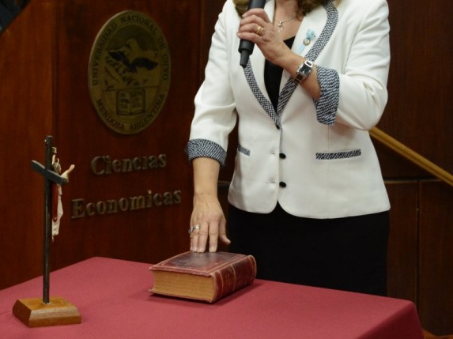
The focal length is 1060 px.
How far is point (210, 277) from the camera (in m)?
2.039
